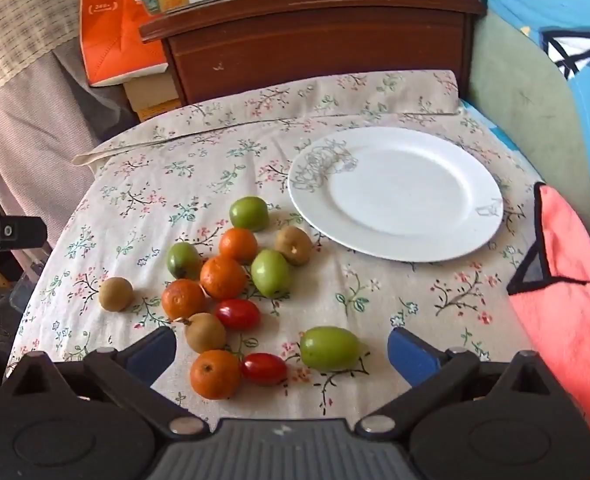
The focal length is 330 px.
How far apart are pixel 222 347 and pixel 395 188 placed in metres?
0.204

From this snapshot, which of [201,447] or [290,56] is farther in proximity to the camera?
[290,56]

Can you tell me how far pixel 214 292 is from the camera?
0.216m

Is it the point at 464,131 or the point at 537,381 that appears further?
the point at 464,131

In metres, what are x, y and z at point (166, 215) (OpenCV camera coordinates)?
(-0.130, -0.025, 0.311)

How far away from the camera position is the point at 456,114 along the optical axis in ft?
1.309

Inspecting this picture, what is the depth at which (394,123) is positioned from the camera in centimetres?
39.4

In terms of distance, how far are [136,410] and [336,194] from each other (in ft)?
0.840

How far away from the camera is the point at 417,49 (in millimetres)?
391

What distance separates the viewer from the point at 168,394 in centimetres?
18.5

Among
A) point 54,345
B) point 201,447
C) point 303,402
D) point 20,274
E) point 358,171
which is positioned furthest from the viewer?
point 20,274

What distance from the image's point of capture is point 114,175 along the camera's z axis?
0.384 m

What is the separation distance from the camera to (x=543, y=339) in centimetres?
16.8

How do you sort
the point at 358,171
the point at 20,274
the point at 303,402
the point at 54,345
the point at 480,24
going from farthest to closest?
the point at 20,274
the point at 480,24
the point at 358,171
the point at 54,345
the point at 303,402

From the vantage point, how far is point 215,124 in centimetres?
42.1

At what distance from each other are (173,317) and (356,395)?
0.429ft

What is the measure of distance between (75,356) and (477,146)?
1.561 ft

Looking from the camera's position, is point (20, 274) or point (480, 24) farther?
point (20, 274)

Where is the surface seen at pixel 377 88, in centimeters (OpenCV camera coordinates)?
(11.5, -20.9, 40.3)

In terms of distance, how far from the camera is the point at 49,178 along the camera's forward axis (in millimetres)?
509

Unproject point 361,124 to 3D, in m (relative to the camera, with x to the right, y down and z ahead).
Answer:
(0.086, -0.148, 0.392)

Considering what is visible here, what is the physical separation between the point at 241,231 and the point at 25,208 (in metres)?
0.577

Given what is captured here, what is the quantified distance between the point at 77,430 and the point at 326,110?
0.437 m
